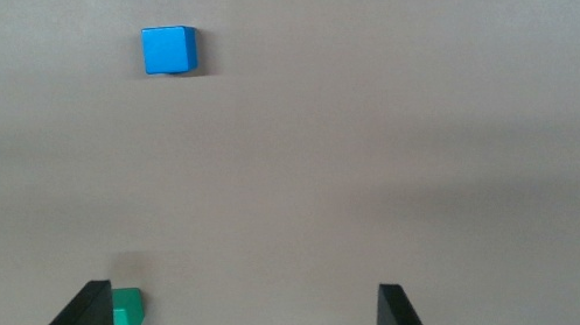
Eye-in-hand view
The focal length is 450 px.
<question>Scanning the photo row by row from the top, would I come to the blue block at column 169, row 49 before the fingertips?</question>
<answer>Yes.</answer>
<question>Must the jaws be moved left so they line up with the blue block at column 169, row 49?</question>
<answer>yes</answer>
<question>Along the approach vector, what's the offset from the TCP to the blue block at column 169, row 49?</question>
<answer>0.341 m more.</answer>
